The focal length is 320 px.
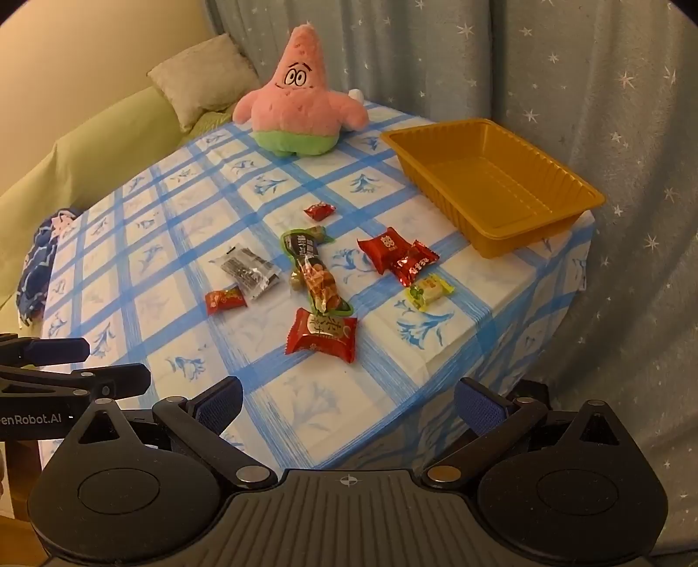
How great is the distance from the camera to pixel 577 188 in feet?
1.10

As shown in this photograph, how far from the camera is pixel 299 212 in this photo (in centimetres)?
44.6

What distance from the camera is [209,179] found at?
0.57 m

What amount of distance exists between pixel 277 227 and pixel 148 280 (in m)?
0.21

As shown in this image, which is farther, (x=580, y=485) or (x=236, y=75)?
(x=236, y=75)

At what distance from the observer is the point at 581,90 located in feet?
1.11

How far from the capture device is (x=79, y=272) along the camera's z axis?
18.23 inches

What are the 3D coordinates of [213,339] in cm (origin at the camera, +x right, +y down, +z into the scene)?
(-14.6, 4.2, 33.5)

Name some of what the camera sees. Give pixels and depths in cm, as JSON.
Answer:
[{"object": "empty gold tray", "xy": [502, 183], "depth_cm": 44.4}]

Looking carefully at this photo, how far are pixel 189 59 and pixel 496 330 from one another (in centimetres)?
158.8

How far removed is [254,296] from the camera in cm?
35.5

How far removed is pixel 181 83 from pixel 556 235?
1.49 metres

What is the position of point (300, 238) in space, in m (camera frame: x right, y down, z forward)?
(-0.053, -0.070, 0.356)

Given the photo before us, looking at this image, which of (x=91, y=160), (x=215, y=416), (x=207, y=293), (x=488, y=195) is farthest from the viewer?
(x=91, y=160)

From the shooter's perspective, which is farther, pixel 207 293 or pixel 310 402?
pixel 207 293

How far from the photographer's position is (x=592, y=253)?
0.49 metres

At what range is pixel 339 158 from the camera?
21.05 inches

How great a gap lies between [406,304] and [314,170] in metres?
0.32
